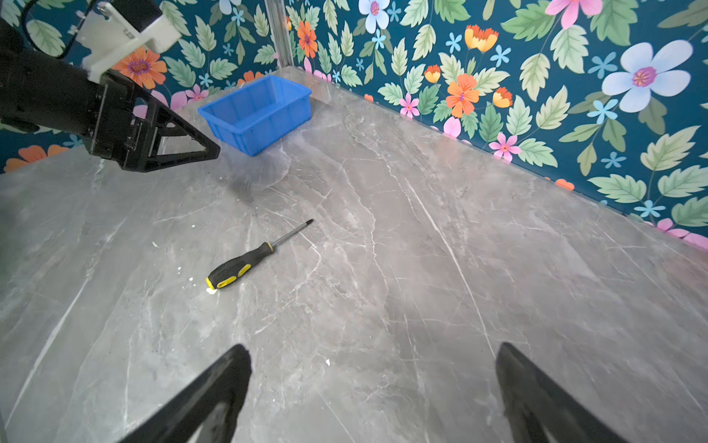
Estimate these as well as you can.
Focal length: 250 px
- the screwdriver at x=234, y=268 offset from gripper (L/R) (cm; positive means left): 17.0
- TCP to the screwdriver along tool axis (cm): 19.8
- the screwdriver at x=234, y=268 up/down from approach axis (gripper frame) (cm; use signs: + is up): -11.8
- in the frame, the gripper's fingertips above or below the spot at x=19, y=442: above
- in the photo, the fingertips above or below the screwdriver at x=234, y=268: below
